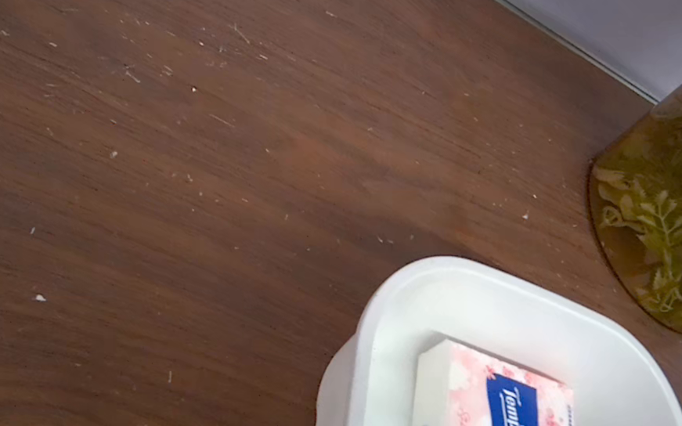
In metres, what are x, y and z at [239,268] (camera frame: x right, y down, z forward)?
(-0.047, 0.025, 0.241)

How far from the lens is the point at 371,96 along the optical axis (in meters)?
0.335

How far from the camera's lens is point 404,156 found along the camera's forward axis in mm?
323

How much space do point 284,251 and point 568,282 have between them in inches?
7.53

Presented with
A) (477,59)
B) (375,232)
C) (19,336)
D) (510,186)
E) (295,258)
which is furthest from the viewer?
(477,59)

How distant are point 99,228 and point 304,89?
0.140 meters

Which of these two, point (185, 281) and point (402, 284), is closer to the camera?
point (402, 284)

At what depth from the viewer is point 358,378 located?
17.4cm

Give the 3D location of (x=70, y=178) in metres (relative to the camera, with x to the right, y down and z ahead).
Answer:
(-0.116, -0.012, 0.227)

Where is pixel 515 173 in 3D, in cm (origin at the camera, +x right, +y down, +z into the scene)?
(11.4, -2.1, 36.2)

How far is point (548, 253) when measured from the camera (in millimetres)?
342

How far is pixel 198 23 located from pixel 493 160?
194 mm

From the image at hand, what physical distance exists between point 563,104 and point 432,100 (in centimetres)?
12.4

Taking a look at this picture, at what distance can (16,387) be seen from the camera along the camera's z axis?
179mm

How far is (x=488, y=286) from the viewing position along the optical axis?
22.0cm

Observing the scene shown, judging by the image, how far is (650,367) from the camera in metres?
0.232

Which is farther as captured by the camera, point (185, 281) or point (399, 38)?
point (399, 38)

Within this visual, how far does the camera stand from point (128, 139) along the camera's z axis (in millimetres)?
248

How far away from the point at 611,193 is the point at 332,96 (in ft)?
0.649

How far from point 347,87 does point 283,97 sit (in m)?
0.045

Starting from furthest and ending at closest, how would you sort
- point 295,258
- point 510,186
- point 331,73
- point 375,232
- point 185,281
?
point 510,186 > point 331,73 > point 375,232 > point 295,258 > point 185,281

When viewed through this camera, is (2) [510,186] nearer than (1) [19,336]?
No

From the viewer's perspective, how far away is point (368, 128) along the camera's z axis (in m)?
0.321
